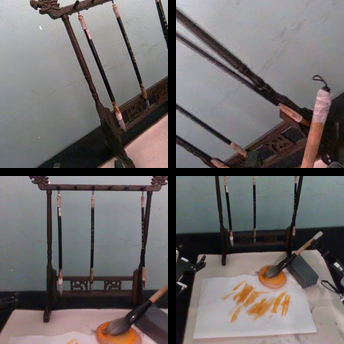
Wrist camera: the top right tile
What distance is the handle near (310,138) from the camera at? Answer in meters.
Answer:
0.214 m
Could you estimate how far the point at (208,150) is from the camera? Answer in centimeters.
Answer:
74.2 cm
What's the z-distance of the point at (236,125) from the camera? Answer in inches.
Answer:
24.3 in
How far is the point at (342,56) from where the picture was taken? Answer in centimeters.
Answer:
39.6 cm
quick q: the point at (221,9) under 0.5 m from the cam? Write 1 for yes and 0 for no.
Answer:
1
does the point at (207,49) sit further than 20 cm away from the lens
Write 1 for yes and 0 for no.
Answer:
1
